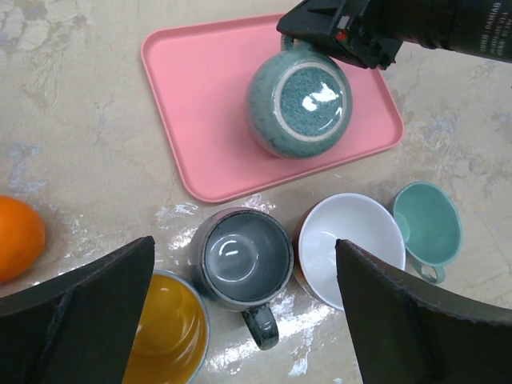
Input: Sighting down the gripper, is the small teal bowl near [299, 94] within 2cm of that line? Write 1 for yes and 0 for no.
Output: 0
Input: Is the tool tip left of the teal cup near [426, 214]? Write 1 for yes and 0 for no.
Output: 1
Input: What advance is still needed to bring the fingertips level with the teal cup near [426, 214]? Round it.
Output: Around 15cm
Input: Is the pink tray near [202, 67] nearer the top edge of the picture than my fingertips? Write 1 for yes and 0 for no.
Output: 1
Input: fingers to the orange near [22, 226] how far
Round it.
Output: Around 22cm
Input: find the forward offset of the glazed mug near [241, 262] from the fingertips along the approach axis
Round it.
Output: Around 9cm
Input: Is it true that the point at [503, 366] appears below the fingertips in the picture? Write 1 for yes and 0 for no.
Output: 1
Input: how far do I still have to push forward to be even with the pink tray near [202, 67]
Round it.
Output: Around 29cm
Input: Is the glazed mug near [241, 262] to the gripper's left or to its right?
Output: Left
